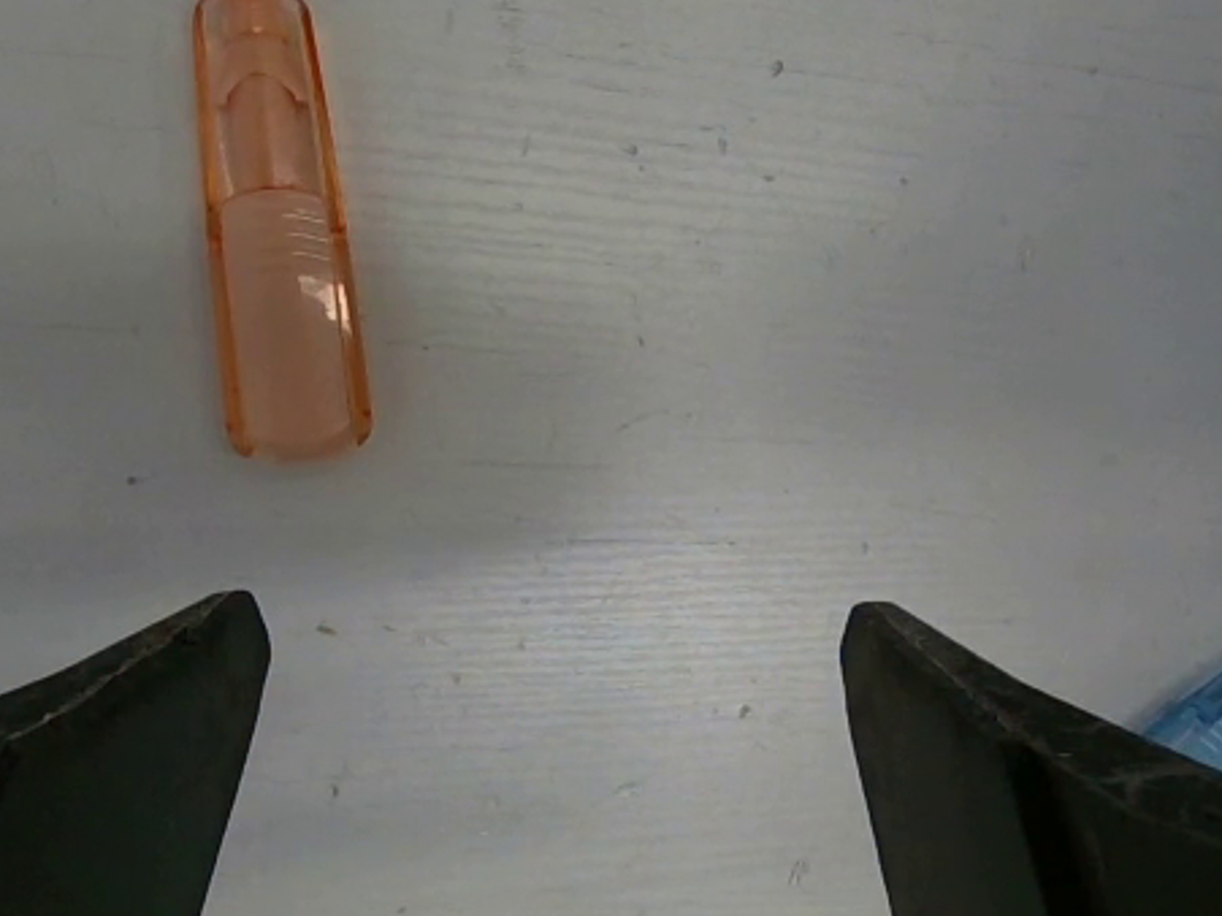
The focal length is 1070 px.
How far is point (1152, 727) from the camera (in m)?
0.26
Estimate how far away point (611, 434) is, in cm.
22.2
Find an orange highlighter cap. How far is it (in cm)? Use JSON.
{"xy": [272, 193], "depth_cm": 18.8}
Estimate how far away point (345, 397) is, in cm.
19.7
